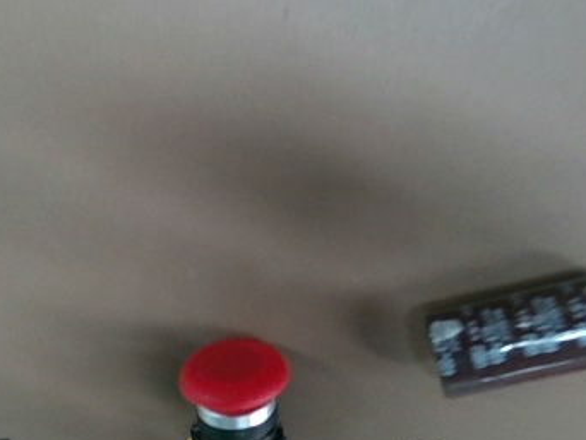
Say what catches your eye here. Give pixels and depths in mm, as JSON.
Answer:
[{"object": "red button", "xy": [235, 398], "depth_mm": 222}, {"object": "dark cylindrical capacitor", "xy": [532, 329], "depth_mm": 218}]

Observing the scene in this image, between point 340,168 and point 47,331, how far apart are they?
132 mm

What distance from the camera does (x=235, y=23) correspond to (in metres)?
0.216

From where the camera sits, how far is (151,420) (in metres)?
0.266

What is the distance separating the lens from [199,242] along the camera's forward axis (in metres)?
0.240

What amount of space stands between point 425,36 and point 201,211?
0.096 m

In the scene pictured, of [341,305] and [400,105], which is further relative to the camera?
[341,305]

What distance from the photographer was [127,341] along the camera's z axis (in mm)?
255

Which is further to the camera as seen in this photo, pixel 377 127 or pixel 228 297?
pixel 228 297

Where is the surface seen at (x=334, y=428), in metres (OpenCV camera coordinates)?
(0.016, 0.082, 0.261)

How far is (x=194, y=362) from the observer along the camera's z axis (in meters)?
0.235

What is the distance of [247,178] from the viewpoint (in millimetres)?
232

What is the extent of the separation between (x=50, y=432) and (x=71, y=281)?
0.071m

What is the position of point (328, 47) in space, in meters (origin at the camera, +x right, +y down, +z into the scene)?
(0.011, -0.056, 0.216)

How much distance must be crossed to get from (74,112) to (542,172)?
0.527 ft

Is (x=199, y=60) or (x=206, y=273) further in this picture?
(x=206, y=273)

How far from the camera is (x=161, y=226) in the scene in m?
0.240

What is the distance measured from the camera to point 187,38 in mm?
218
